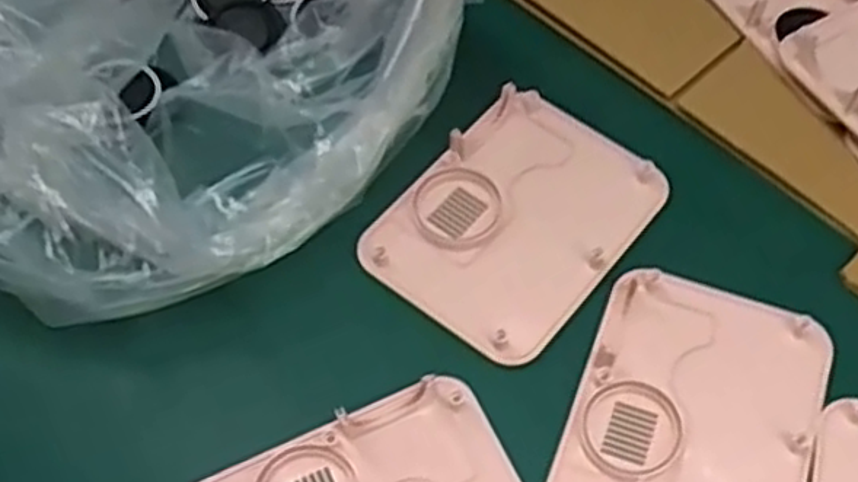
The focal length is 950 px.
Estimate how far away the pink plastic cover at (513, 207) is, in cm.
43.2
